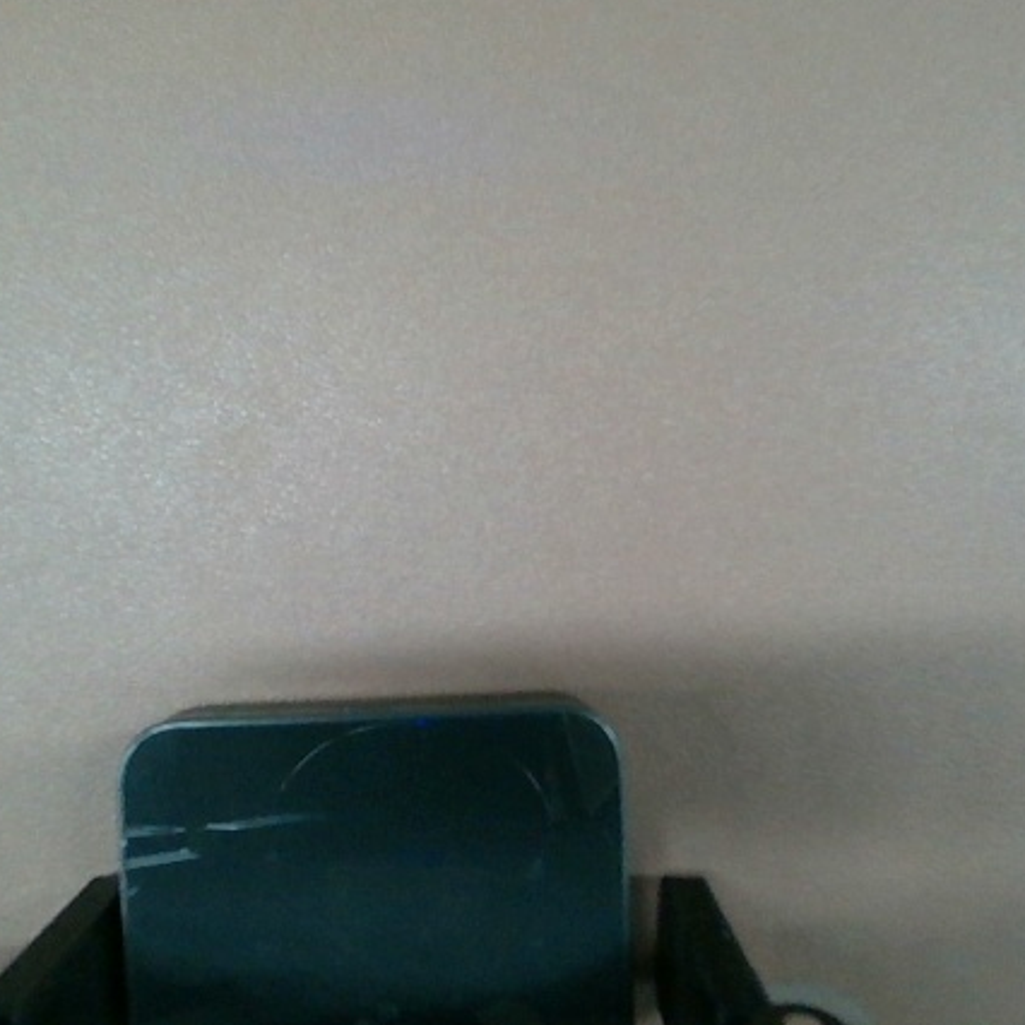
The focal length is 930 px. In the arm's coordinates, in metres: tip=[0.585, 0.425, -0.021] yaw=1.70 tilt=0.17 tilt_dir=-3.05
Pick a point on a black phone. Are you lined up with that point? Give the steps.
Black phone: at (376, 901)
Going straight down, the gripper lands at: (409, 903)
Offset right in the picture ≈ -0.003 m
Offset up in the picture ≈ 0.009 m
Picture right, in the arm's axes = (cos(yaw), sin(yaw)) = (cos(1.70), sin(1.70)) = (-0.129, 0.992)
Picture up, in the arm's axes = (-sin(yaw), cos(yaw)) = (-0.992, -0.129)
Move = offset right · picture right + offset up · picture up = -0.003 · (-0.129, 0.992) + 0.009 · (-0.992, -0.129) = (-0.009, -0.004) m
Target = tip + move = (0.585, 0.425) + (-0.009, -0.004) = (0.576, 0.421) m
Length of the move = √((-0.009)² + (-0.004)²) = 0.010 m
Lined up (within 0.02 m)? 0.010 < 0.02, so yes
